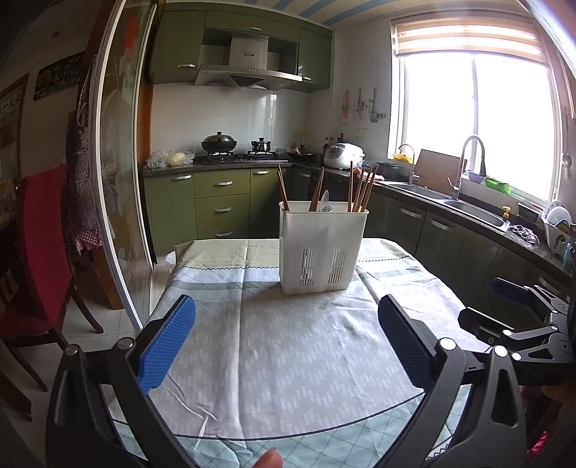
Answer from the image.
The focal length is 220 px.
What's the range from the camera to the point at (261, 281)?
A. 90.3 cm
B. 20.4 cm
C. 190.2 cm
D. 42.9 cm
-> D
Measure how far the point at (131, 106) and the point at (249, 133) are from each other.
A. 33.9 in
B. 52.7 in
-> B
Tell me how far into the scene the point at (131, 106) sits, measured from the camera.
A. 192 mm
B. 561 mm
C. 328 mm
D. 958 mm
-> D
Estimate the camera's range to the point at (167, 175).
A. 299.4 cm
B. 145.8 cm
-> B
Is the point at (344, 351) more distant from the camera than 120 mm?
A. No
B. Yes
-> B
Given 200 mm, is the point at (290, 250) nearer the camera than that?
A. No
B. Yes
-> A
